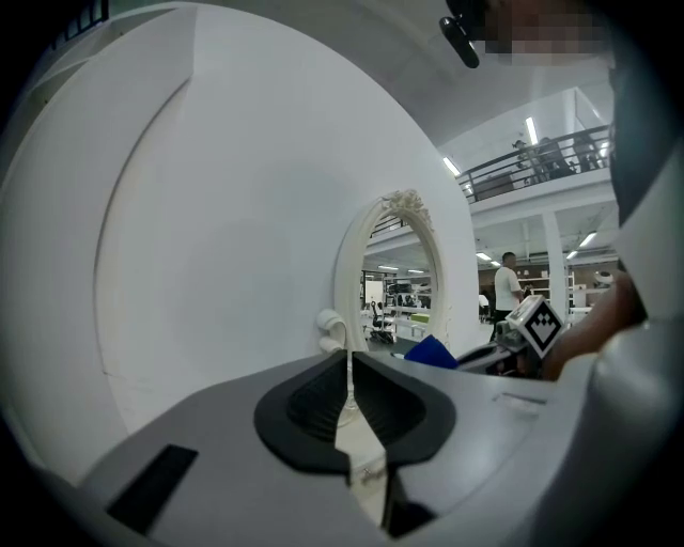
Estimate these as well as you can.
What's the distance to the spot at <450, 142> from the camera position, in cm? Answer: 318.3
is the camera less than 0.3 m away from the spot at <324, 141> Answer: No.
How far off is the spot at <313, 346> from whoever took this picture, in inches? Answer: 14.9
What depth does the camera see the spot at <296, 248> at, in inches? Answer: 14.9
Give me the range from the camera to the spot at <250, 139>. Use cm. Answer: 32.6
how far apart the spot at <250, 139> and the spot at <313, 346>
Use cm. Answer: 57.7
